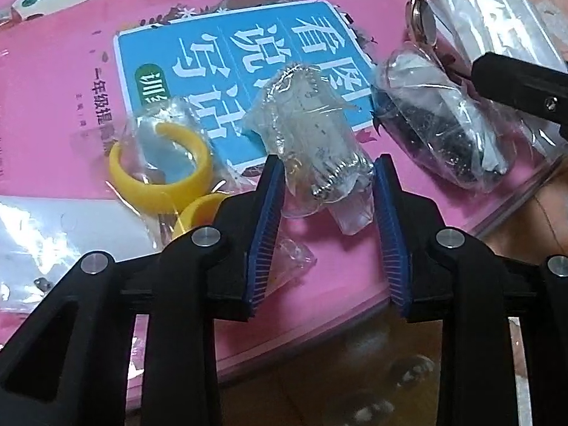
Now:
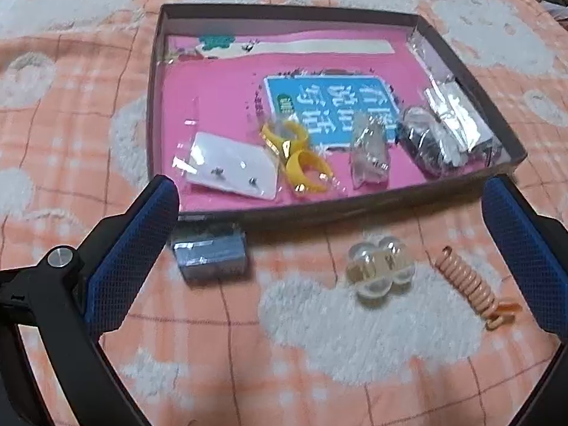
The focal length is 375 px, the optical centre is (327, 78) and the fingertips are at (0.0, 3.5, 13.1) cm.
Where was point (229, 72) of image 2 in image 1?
[58, 38]
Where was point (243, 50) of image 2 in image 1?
out of view
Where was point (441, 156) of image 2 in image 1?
[476, 156]
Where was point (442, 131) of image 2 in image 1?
[467, 103]
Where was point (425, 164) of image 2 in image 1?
[441, 168]
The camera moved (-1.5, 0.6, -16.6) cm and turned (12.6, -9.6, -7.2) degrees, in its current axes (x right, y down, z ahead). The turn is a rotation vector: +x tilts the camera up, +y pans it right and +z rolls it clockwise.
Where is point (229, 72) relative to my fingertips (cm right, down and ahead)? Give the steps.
Same point in image 1: (58, 38)
Lens distortion: too large to triangulate
Depth by eye: about 33.8 cm
Right of the camera: about -9.1 cm
Down from the camera: about -0.5 cm
Offset = (right, down, depth) - fingertips = (-9.1, -0.5, 33.8) - (0.0, 3.5, 13.1) = (-9.1, -4.0, 20.7) cm
Between the fingers? no
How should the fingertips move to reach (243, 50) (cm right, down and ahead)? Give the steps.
Same point in image 1: out of view, so can't triangulate
Depth by eye: about 37.0 cm
Right of the camera = (x - centre x) * depth / focal length = (243 - 327) * 37.0 / 375 = -8.3 cm
Down from the camera = (y - centre y) * depth / focal length = (50 - 78) * 37.0 / 375 = -2.8 cm
Offset = (right, down, depth) - fingertips = (-8.3, -2.8, 37.0) - (0.0, 3.5, 13.1) = (-8.3, -6.3, 23.9) cm
Between the fingers? no
